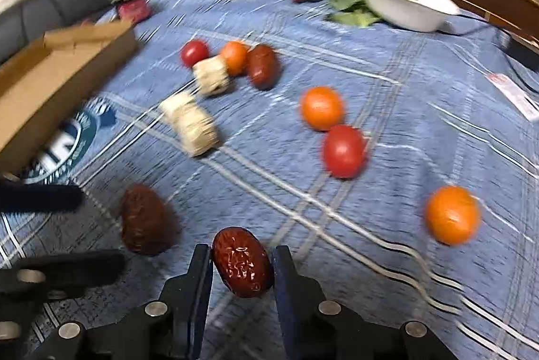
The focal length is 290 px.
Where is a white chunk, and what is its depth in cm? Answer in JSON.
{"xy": [212, 77], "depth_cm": 22.8}
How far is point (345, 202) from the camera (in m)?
0.16
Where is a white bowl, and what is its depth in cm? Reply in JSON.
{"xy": [422, 13], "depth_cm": 26.3}
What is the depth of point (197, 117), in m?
0.19
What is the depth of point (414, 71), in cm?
24.2
